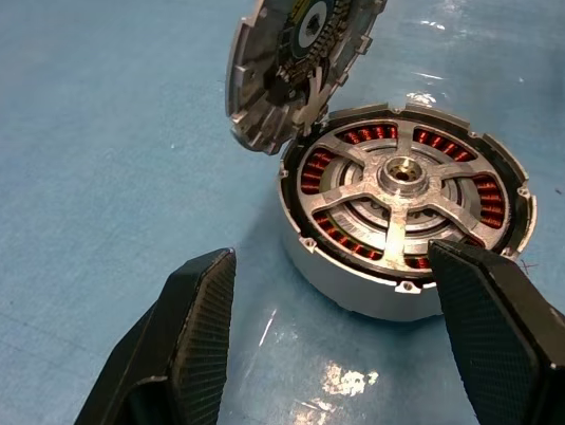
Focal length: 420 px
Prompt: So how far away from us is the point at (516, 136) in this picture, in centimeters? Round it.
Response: approximately 21 cm

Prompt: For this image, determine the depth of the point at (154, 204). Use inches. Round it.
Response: approximately 7 in

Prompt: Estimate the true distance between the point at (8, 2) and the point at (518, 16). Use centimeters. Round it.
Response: approximately 35 cm

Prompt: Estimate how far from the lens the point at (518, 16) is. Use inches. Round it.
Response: approximately 11 in

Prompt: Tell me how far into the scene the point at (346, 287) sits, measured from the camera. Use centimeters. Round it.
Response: approximately 14 cm

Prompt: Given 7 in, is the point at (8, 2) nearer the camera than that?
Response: no

